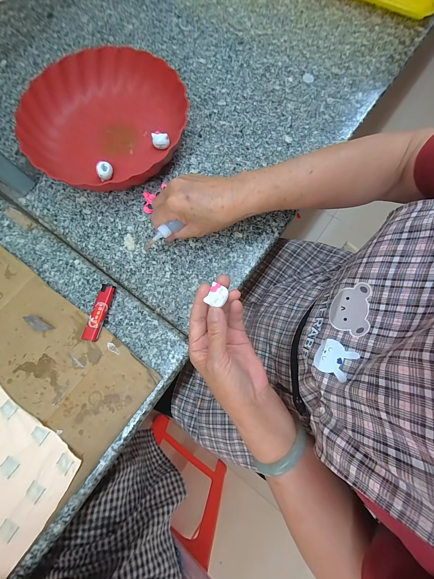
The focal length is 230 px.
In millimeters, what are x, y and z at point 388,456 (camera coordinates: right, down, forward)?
(114, 111, 150)

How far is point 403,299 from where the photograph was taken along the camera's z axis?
189mm

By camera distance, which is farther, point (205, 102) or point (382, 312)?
point (205, 102)

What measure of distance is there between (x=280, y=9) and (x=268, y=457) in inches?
29.70

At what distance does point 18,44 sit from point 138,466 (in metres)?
0.854

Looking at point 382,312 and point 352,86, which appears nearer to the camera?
point 382,312

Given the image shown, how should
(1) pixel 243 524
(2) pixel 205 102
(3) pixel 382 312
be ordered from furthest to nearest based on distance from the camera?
(1) pixel 243 524 → (2) pixel 205 102 → (3) pixel 382 312

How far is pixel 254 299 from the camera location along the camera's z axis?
1.552 ft

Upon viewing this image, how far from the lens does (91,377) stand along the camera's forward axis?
0.931 ft

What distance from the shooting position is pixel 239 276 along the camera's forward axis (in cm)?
32.0

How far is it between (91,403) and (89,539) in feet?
0.943

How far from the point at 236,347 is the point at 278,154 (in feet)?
1.027

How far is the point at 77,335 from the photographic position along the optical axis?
29.3 centimetres

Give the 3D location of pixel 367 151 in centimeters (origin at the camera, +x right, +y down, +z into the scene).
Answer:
(17.4, -15.9, 26.1)

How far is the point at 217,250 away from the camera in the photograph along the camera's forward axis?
0.329 m

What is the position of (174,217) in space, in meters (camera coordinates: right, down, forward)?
(-0.051, -0.086, 0.270)

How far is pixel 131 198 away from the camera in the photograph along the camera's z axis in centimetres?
35.0

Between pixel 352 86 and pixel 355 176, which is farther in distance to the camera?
pixel 352 86

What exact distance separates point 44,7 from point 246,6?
1.327 ft

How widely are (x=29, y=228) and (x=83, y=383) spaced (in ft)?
0.801

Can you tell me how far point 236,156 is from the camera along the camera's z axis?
0.367 metres

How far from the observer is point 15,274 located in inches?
12.35

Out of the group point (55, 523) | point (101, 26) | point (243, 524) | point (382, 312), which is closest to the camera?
point (382, 312)
